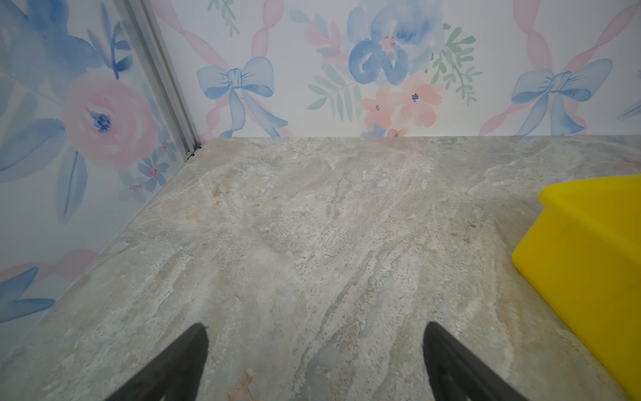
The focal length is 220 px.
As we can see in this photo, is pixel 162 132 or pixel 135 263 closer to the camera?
pixel 135 263

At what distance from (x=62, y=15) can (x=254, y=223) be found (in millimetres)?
322

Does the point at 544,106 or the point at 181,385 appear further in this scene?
the point at 544,106

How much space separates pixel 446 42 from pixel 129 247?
0.526 meters

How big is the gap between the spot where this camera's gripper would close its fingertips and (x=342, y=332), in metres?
0.098

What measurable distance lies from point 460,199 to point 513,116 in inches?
10.75

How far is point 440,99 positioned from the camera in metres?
0.413

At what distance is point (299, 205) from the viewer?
0.297m

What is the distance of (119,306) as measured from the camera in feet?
0.668

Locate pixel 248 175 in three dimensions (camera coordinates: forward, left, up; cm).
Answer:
(35.3, 10.7, 4.3)

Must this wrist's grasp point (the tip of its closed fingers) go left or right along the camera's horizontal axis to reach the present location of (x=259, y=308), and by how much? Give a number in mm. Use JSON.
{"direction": "left", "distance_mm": 49}

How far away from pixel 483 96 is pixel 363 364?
0.466m

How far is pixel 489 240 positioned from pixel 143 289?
355mm

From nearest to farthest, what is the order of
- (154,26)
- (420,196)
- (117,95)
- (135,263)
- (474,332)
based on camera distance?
(474,332) → (135,263) → (420,196) → (117,95) → (154,26)

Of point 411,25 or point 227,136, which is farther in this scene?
point 227,136

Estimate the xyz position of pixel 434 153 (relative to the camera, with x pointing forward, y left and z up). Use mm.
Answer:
(377, -200, 80)

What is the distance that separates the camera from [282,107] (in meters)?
0.439

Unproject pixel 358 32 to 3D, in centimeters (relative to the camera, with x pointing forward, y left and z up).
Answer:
(36.4, -6.8, 26.1)

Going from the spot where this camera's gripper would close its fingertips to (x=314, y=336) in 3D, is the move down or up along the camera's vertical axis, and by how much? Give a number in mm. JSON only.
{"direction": "down", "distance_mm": 47}

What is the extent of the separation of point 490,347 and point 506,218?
0.158 meters

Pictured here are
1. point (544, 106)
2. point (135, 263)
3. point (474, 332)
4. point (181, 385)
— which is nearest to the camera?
point (181, 385)

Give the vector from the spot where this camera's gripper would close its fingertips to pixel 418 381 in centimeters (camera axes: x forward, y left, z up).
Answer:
(5.9, -7.1, -6.2)

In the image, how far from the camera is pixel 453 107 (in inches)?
16.49

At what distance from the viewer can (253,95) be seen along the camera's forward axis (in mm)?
429

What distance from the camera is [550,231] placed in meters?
0.175

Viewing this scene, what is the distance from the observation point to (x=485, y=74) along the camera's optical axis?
1.267 ft

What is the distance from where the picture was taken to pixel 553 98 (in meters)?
0.402
